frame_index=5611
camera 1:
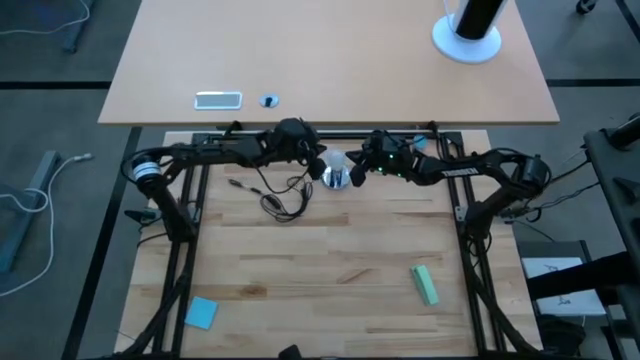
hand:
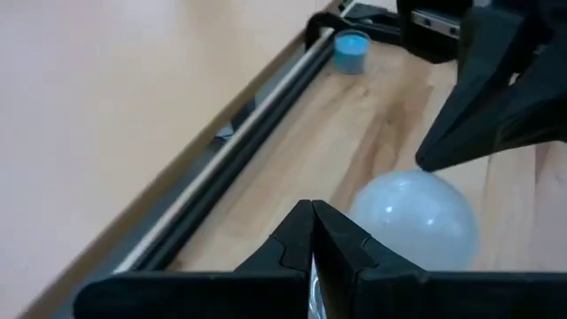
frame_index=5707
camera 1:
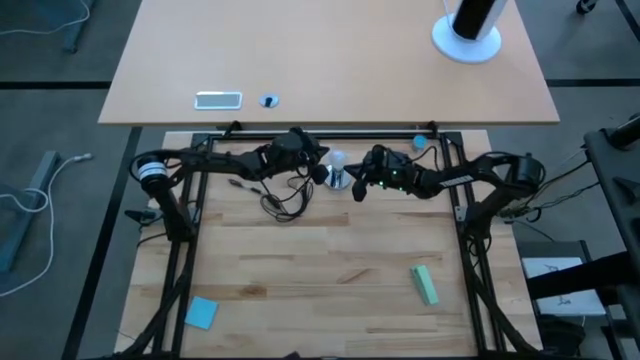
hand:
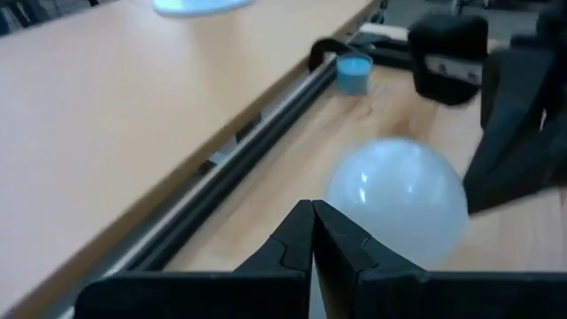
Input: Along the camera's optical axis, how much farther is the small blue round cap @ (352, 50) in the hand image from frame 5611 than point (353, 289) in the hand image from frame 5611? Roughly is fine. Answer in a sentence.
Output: With point (353, 289) in the hand image from frame 5611 set to zero depth, the small blue round cap @ (352, 50) in the hand image from frame 5611 sits at 35 cm.
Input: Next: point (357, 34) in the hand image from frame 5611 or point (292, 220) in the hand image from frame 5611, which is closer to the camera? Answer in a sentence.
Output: Between point (292, 220) in the hand image from frame 5611 and point (357, 34) in the hand image from frame 5611, the nearer to the camera turns out to be point (292, 220) in the hand image from frame 5611.
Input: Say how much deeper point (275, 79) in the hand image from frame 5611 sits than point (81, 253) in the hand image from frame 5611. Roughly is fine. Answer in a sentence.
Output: Relative to the camera, point (275, 79) in the hand image from frame 5611 is deeper than point (81, 253) in the hand image from frame 5611 by 18 cm.
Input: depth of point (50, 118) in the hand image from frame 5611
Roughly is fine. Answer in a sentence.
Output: Looking through the camera, point (50, 118) in the hand image from frame 5611 is about 39 cm away.
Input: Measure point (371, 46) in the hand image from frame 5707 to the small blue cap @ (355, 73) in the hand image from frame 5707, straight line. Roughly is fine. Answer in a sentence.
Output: The 3D distance between point (371, 46) in the hand image from frame 5707 and the small blue cap @ (355, 73) in the hand image from frame 5707 comes to 13 cm.
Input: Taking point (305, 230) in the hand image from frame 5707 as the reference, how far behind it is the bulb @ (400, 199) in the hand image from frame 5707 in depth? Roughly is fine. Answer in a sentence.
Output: The extra depth of the bulb @ (400, 199) in the hand image from frame 5707 over point (305, 230) in the hand image from frame 5707 is 4 cm.
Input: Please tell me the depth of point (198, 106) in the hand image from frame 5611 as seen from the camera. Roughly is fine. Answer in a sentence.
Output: The depth of point (198, 106) in the hand image from frame 5611 is 39 cm.
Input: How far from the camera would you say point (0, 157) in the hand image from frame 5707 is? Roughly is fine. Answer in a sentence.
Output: The range from the camera to point (0, 157) in the hand image from frame 5707 is 36 cm.
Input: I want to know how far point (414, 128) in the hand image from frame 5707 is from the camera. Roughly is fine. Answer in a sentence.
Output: Measured from the camera, point (414, 128) in the hand image from frame 5707 is 36 cm away.
